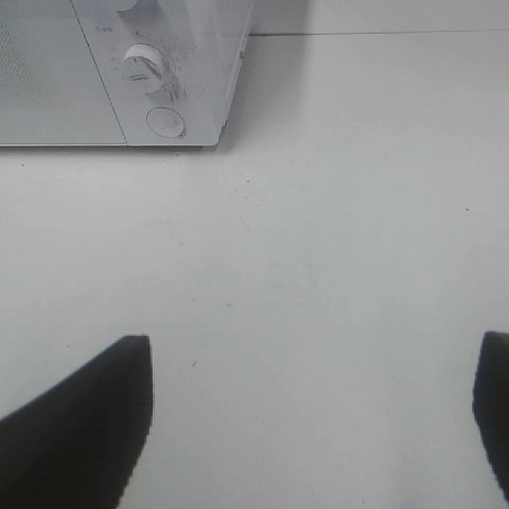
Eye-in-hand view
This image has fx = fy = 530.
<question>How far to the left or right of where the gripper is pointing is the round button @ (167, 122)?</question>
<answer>left by 5.2 inches</answer>
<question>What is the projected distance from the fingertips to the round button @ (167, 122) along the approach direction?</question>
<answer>16.4 inches</answer>
